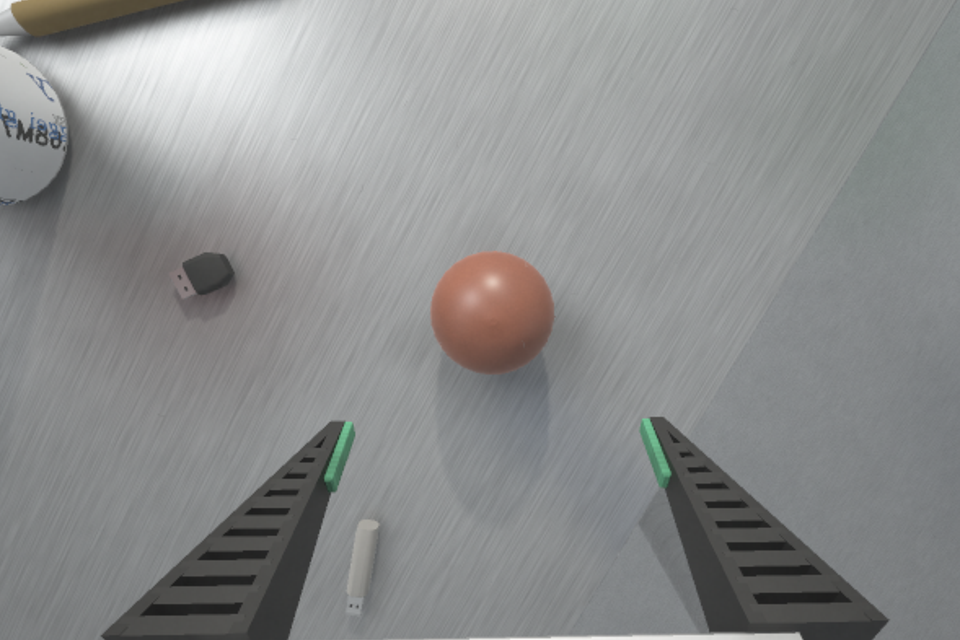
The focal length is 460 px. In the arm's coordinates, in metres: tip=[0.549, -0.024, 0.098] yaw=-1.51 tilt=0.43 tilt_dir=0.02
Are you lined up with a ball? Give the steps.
Ball: pixel (493, 313)
Spot straight below the gripper: (494, 374)
Offset right in the picture ~ 0.000 m
Offset up in the picture ~ 0.029 m
Picture right, in the arm's axes = (cos(yaw), sin(yaw)) = (cos(-1.51), sin(-1.51)) = (0.061, -0.998)
Picture up, in the arm's axes = (-sin(yaw), cos(yaw)) = (0.998, 0.061)
Move = offset right * picture right + offset up * picture up = 0.000 * (0.061, -0.998) + 0.029 * (0.998, 0.061) = (0.029, 0.002) m
Goal = tip + move = (0.549, -0.024) + (0.029, 0.002) = (0.578, -0.022) m
Distance to move = sqrt(0.029**2 + 0.002**2) = 0.029 m
Lined up (within 0.02 m)? 0.029 >= 0.02, so no
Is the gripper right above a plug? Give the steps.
Plug: pixel (362, 565)
Spot straight below the gripper: (494, 374)
Offset right in the picture ~ -0.071 m
Offset up in the picture ~ -0.111 m
Picture right, in the arm's axes = (cos(yaw), sin(yaw)) = (cos(-1.51), sin(-1.51)) = (0.061, -0.998)
Picture up, in the arm's axes = (-sin(yaw), cos(yaw)) = (0.998, 0.061)
Move = offset right * picture right + offset up * picture up = -0.071 * (0.061, -0.998) + (-0.111) * (0.998, 0.061) = (-0.115, 0.064) m
Goal = tip + move = (0.549, -0.024) + (-0.115, 0.064) = (0.434, 0.040) m
Distance to move = sqrt((-0.115)**2 + 0.064**2) = 0.132 m
Lined up (within 0.02 m)? 0.132 >= 0.02, so no
